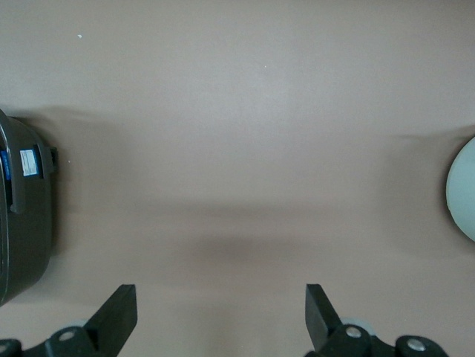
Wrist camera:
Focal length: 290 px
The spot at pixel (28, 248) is 9.3 cm above the work surface.
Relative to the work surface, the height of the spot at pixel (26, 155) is 8.7 cm.
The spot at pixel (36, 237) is 7.6 cm above the work surface.
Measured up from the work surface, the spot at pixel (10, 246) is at 13.5 cm.
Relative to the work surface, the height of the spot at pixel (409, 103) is 0.0 cm.
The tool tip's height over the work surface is 41.9 cm.
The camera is 57.2 cm above the work surface.
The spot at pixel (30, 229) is 8.9 cm above the work surface.
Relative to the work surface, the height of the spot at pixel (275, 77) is 0.0 cm.
